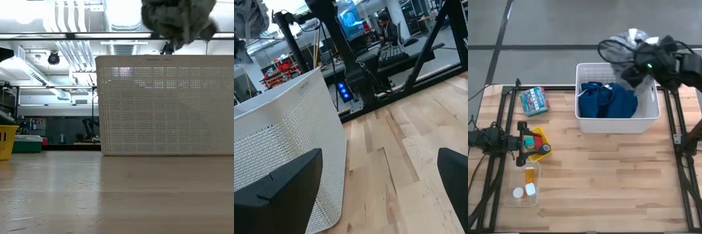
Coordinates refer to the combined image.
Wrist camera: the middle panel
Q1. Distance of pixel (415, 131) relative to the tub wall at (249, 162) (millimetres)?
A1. around 361 millimeters

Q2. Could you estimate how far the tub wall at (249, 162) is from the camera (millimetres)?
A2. around 280 millimeters

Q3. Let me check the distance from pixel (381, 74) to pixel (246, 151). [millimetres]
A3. around 873 millimeters

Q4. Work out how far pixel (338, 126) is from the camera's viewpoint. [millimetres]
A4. around 562 millimeters

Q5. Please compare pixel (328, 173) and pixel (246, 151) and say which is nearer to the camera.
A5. pixel (246, 151)

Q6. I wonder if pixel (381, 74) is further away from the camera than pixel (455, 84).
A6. yes

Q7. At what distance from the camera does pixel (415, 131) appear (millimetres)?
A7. around 499 millimeters

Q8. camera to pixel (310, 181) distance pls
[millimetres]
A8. around 88 millimeters

